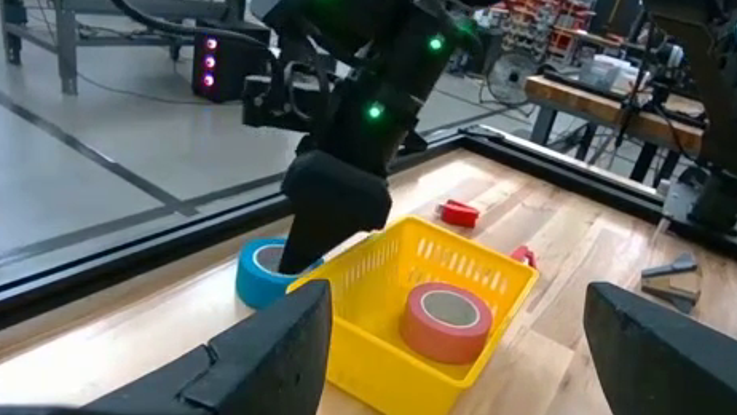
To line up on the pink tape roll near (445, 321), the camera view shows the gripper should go down.
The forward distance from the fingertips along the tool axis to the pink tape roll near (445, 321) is 21.8 centimeters.
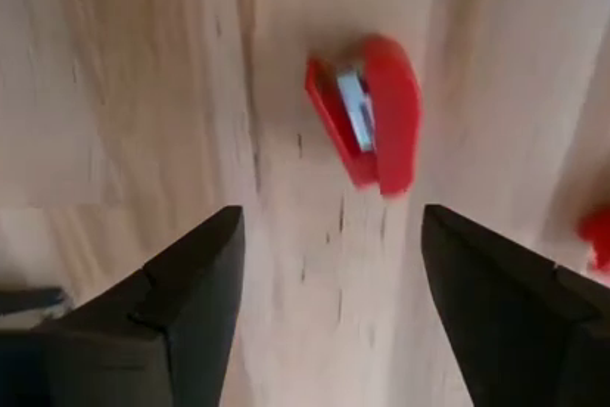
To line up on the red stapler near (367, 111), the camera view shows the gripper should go up.
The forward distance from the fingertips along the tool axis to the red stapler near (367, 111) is 1.7 centimeters.
